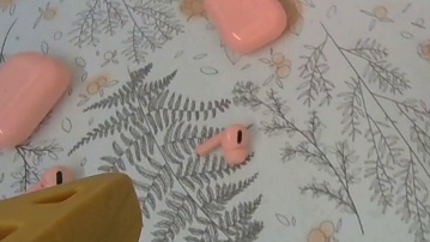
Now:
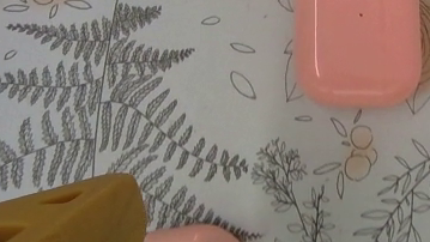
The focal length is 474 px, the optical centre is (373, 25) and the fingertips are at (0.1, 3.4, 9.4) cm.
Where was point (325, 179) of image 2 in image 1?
[270, 84]
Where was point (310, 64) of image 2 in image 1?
[233, 37]
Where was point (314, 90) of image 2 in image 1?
[241, 46]
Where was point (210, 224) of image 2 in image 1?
[224, 132]
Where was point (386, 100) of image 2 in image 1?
[274, 29]
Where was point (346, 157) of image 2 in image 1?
[275, 70]
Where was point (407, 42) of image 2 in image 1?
[269, 1]
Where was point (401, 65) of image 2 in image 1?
[272, 11]
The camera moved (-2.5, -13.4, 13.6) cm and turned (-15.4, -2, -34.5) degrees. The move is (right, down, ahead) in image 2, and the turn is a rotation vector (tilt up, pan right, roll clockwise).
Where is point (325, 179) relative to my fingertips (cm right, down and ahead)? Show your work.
Same point in image 1: (270, 84)
Lens distortion: small
Corrected for the turn = (270, 84) rotated by (15.4, 2, 34.5) degrees = (307, -102)
Parallax in y = -102 − 179 = -281 px
Pixels from centre = -102 − 25 = -127 px
Depth = (focal length × move down − pixels from centre × move ahead) ÷ parallax = (474 × (-13.4) − (-127) × 13.6) ÷ (-281) = (-6351.6 − (-1727.2)) ÷ (-281) = -4624.4 ÷ (-281) = 16.5 cm
Right of the camera = (x − centre x) × depth ÷ focal length = (325 − 373) × 16.5 ÷ 474 = -1.7 cm
Down from the camera = (y − centre y) × depth ÷ focal length = (179 − 25) × 16.5 ÷ 474 = 5.4 cm
Offset = (right, down, depth) − fingertips = (-1.7, 5.4, 16.5) − (0.1, 3.4, 9.4) = (-1.8, 2.0, 7.1) cm
Between the fingers? no
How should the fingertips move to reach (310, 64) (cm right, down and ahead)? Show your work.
Same point in image 1: (233, 37)
Lens distortion: small
Corrected for the turn = (233, 37) rotated by (15.4, 2, 34.5) degrees = (300, -166)
Parallax in y = -166 − 64 = -230 px
Pixels from centre = -166 − 25 = -191 px
Depth = (focal length × move down − pixels from centre × move ahead) ÷ parallax = (474 × (-13.4) − (-191) × 13.6) ÷ (-230) = (-6351.6 − (-2597.6)) ÷ (-230) = -3754 ÷ (-230) = 16.3 cm
Right of the camera = (x − centre x) × depth ÷ focal length = (310 − 373) × 16.3 ÷ 474 = -2.2 cm
Down from the camera = (y − centre y) × depth ÷ focal length = (64 − 25) × 16.3 ÷ 474 = 1.3 cm
Offset = (right, down, depth) − fingertips = (-2.2, 1.3, 16.3) − (0.1, 3.4, 9.4) = (-2.3, -2.1, 6.9) cm
Between the fingers? no
